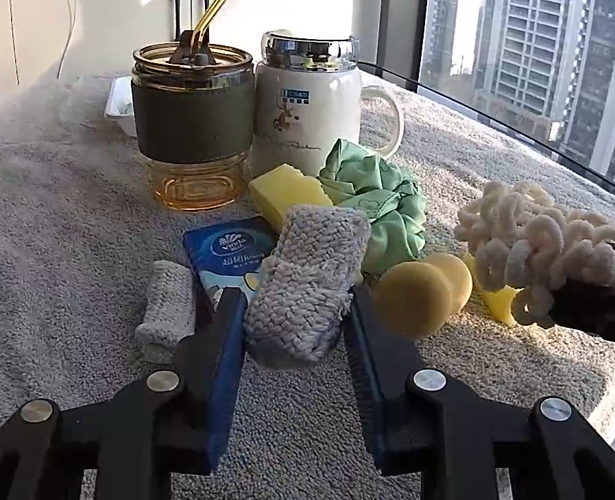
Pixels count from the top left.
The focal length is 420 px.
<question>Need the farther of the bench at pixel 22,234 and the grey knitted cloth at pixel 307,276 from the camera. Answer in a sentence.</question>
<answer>Of the bench at pixel 22,234 and the grey knitted cloth at pixel 307,276, the one with the larger depth is the bench.</answer>
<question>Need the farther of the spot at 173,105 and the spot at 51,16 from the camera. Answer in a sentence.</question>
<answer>Of the spot at 173,105 and the spot at 51,16, the one with the larger depth is the spot at 51,16.</answer>
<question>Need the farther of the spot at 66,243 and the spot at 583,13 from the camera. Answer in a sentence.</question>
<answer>Of the spot at 66,243 and the spot at 583,13, the one with the larger depth is the spot at 583,13.</answer>
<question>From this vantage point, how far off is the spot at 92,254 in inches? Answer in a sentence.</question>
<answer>Looking through the camera, the spot at 92,254 is about 9.9 in away.</answer>
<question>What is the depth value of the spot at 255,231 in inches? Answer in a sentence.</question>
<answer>The depth at the spot at 255,231 is 9.3 in.</answer>
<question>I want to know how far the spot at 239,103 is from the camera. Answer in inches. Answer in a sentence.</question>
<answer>The camera is separated from the spot at 239,103 by 10.5 in.</answer>
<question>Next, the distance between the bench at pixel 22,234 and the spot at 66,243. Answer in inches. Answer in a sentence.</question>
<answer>The bench at pixel 22,234 and the spot at 66,243 sit about 1.7 in from each other.</answer>
